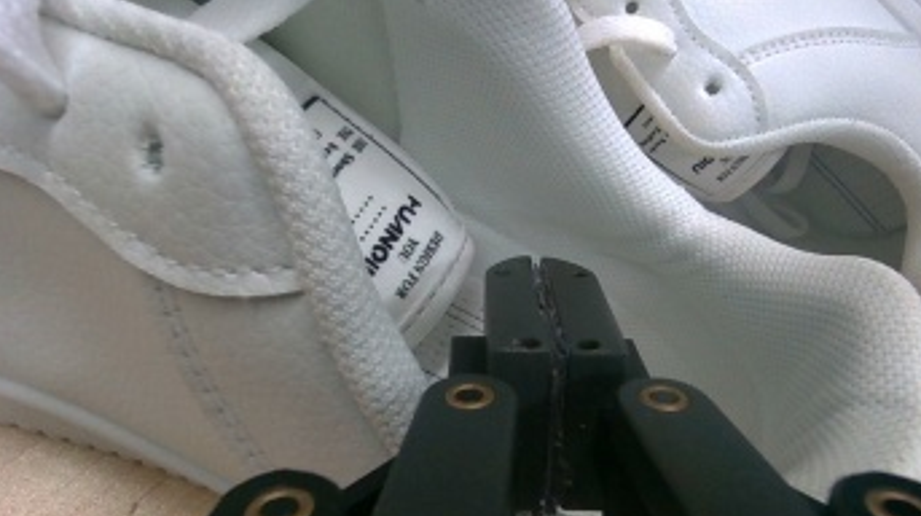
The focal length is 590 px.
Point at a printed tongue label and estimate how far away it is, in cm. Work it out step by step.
Pixel: (412, 253)
Edges: (336, 106), (448, 308)
Apparent span = √((448 - 336)² + (308 - 106)²) = 231 px
True span ≈ 5.3 cm
Depth = focal length × true span / apparent span = 590 × 5.3 / 231 = 13.5 cm
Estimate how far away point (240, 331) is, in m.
0.091
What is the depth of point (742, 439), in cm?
6.8
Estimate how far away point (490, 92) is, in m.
0.115
